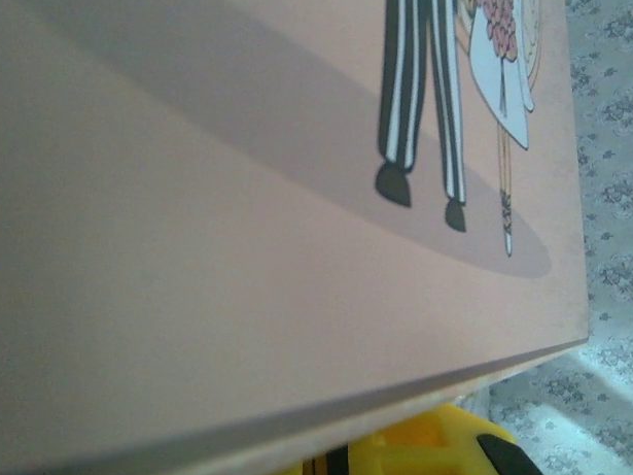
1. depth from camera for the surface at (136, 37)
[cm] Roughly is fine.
3cm or so.
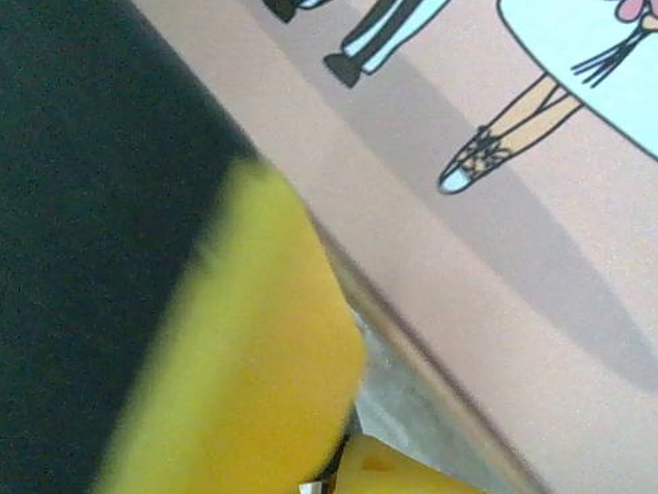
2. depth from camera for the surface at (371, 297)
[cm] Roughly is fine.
16cm or so.
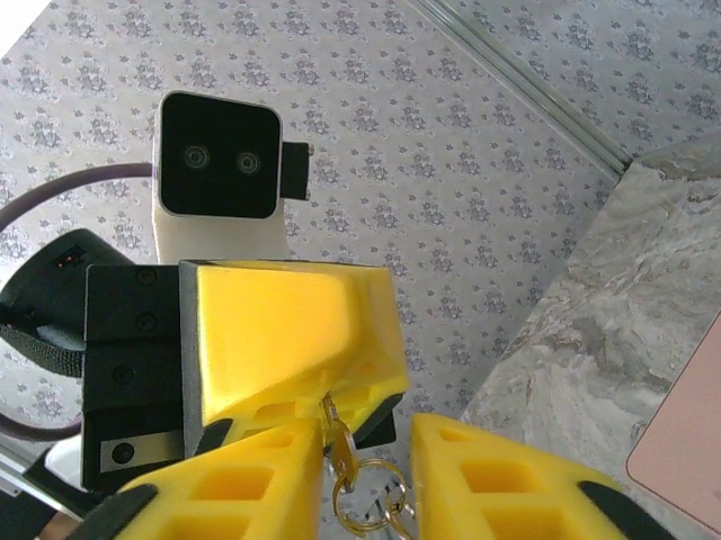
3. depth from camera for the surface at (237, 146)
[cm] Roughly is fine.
16cm or so.
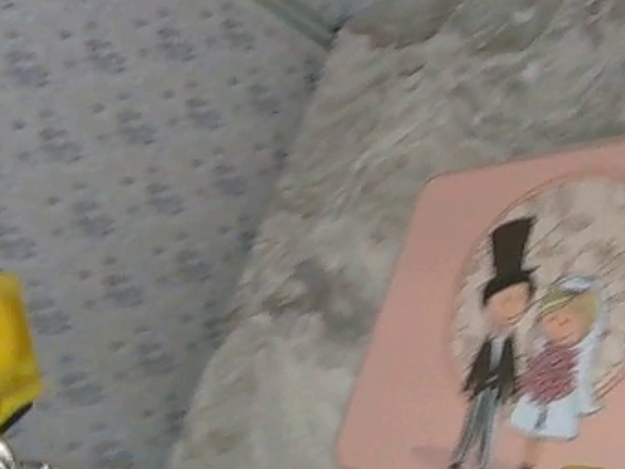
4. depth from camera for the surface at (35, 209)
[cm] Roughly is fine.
77cm or so.
